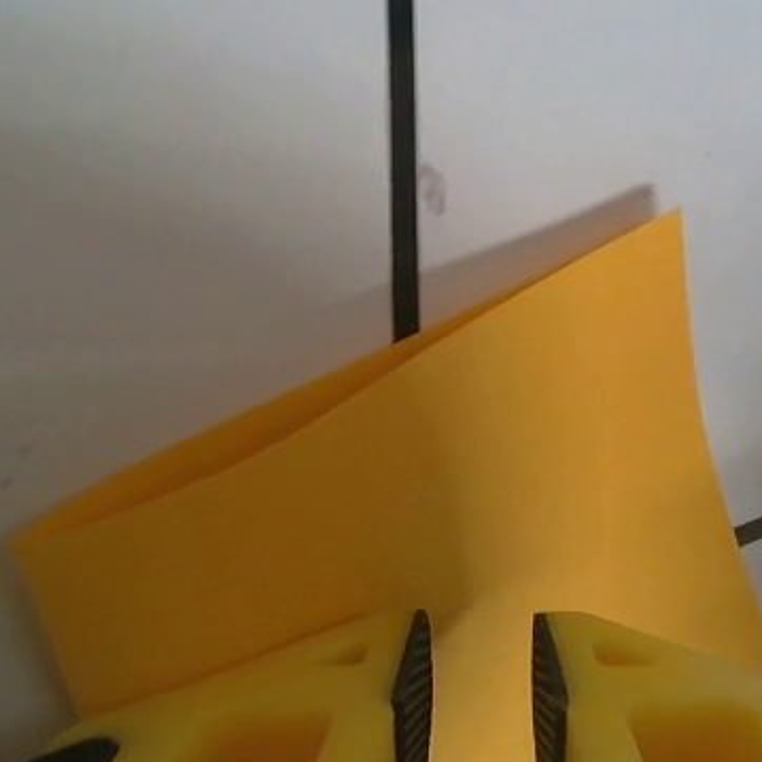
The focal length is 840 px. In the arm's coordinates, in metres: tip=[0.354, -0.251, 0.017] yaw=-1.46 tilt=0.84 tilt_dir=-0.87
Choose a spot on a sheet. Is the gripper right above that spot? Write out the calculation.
Sheet: at (495, 444)
Where the gripper would land: (435, 628)
Offset right in the image ≈ 0.009 m
Offset up in the image ≈ 0.021 m
Image right, in the arm's axes = (cos(yaw), sin(yaw)) = (cos(-1.46), sin(-1.46)) = (0.111, -0.994)
Image up, in the arm's axes = (-sin(yaw), cos(yaw)) = (0.994, 0.111)
Move = offset right × image right + offset up × image up = 0.009 × (0.111, -0.994) + 0.021 × (0.994, 0.111) = (0.022, -0.007) m
Goal = tip + move = (0.354, -0.251) + (0.022, -0.007) = (0.376, -0.258) m
Distance to move = √(0.022² + (-0.007)²) = 0.023 m
Lined up (within 0.02 m)? 0.023 ≥ 0.02, so no
